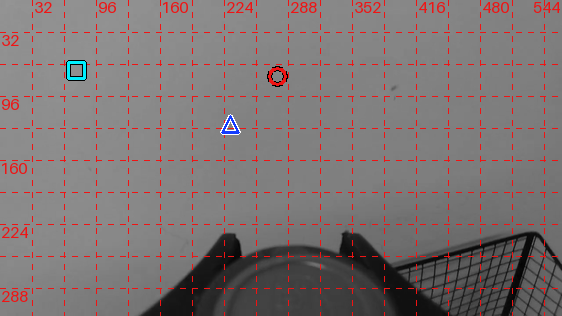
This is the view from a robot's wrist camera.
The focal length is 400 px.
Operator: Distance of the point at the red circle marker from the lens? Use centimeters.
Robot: 23.7 cm.
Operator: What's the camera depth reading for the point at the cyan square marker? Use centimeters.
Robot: 19.6 cm.
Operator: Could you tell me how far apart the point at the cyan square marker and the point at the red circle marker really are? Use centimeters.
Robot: 10.7 cm.
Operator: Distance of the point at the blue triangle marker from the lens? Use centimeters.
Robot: 24.1 cm.
